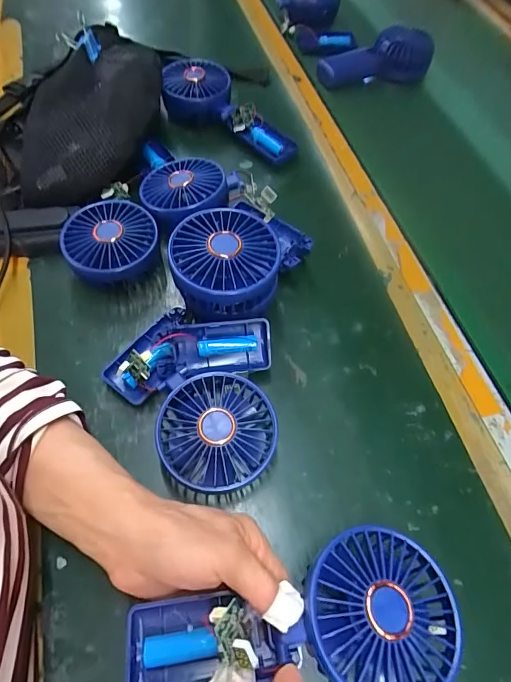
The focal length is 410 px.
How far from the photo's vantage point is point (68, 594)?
0.277 meters

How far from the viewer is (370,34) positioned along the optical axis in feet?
2.447

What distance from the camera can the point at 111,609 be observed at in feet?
0.896

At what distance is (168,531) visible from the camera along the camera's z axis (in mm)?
218

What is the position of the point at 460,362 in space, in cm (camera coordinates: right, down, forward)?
(18.9, 2.0, 37.9)

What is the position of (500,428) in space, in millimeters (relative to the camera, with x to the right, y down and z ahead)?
(209, 75, 350)

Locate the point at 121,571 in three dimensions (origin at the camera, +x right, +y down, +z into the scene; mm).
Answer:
(-75, 128, 229)

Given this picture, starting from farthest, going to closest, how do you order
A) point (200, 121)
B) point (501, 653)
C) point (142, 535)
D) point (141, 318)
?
point (200, 121)
point (141, 318)
point (501, 653)
point (142, 535)

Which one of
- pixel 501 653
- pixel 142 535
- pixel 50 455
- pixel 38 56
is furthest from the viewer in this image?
pixel 38 56

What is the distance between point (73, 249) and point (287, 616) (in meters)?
0.331

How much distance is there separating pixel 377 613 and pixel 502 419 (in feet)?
0.694

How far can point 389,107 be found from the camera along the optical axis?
0.668 m

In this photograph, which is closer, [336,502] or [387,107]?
[336,502]

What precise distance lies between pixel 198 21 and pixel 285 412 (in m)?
0.737

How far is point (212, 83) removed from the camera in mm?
521

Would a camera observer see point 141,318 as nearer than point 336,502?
No

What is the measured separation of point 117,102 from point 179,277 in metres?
0.279

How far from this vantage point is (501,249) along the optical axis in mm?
792

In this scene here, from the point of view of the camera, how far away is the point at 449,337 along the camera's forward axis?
39.4 centimetres

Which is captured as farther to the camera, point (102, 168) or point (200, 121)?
point (200, 121)

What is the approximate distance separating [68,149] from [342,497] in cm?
42.8

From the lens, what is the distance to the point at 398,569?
24.3cm

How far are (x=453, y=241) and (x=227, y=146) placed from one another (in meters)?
0.524
